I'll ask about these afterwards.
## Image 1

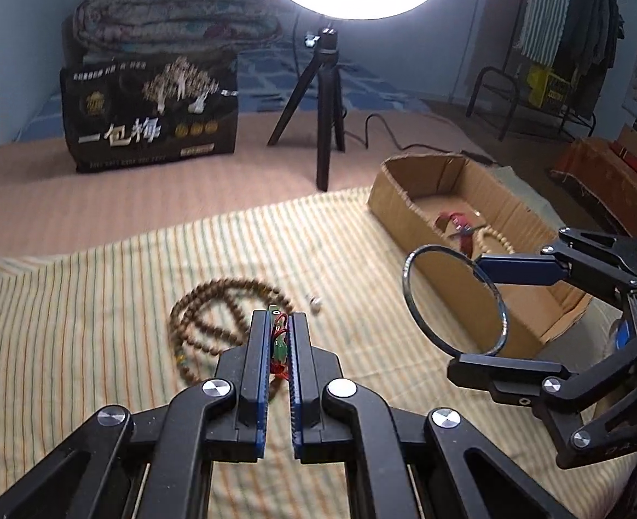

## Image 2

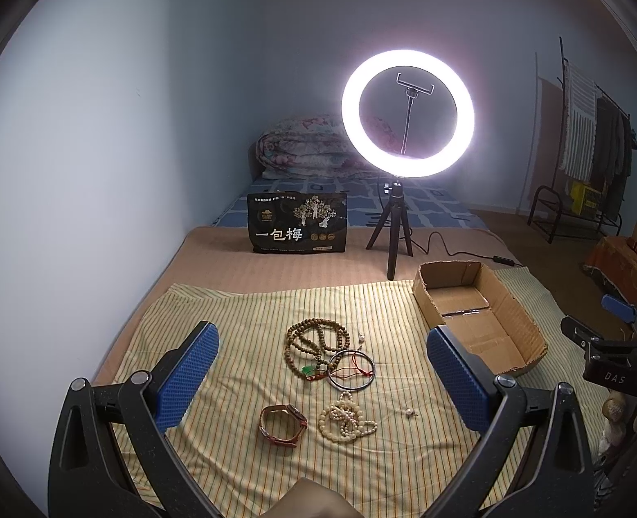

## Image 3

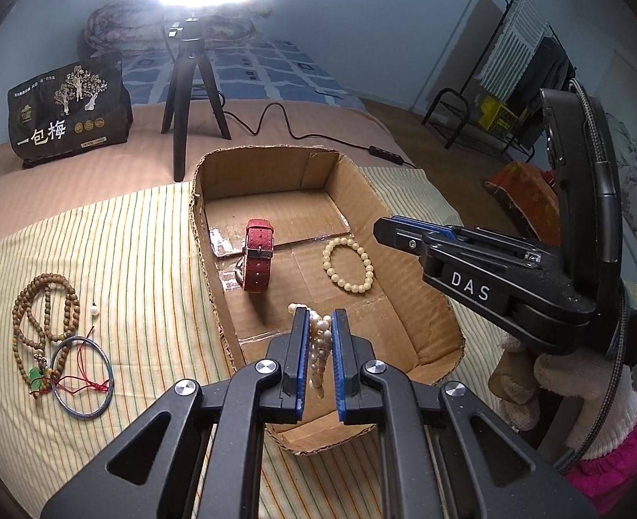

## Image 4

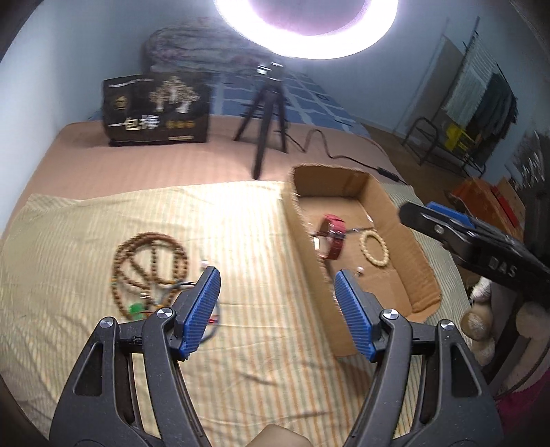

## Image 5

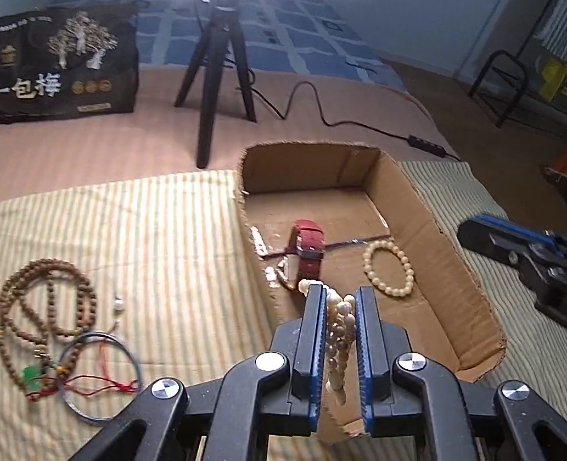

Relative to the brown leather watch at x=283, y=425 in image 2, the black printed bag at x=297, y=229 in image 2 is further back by 32.0 centimeters.
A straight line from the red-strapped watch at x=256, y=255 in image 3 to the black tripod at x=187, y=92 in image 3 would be 22.6 centimeters long.
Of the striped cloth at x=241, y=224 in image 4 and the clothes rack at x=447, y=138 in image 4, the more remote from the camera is the clothes rack.
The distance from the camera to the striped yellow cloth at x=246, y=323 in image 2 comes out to 42.0 centimeters.
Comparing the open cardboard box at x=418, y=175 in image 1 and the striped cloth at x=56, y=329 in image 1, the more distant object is the open cardboard box.
